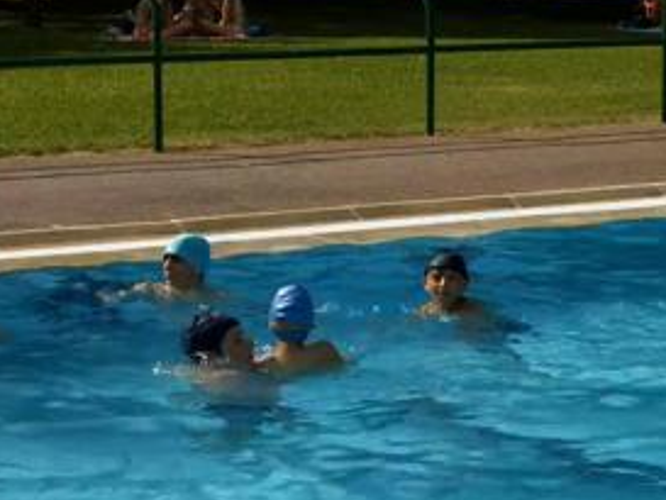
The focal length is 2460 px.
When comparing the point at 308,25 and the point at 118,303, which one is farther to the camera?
the point at 308,25

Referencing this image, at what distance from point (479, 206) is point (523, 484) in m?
6.74

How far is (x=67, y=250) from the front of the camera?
625 inches

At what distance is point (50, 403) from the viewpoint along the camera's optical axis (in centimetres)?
1273

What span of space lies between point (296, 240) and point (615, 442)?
472 cm

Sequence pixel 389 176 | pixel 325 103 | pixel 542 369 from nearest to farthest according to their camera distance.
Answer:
pixel 542 369 < pixel 389 176 < pixel 325 103

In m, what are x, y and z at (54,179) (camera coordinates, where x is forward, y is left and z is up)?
(19.11, 2.16, 0.55)

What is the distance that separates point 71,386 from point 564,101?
14864 mm

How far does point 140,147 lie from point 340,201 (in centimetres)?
437

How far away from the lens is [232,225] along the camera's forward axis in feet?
55.0

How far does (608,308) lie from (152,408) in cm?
379

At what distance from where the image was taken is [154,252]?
15941 mm

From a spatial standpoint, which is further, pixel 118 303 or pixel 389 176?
pixel 389 176

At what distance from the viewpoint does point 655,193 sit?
1850cm

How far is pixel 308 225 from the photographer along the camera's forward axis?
55.6ft

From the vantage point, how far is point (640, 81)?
98.2 ft

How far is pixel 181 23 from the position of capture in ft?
119

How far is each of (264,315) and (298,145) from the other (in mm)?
7181

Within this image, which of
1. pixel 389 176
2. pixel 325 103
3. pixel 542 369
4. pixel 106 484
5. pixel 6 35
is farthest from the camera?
pixel 6 35

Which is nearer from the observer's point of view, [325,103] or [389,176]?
[389,176]

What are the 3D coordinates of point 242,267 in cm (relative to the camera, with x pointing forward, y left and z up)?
(1573, 58, -11)

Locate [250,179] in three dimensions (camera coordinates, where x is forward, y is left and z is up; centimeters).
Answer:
(1913, 64, 55)

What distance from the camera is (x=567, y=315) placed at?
49.4 ft
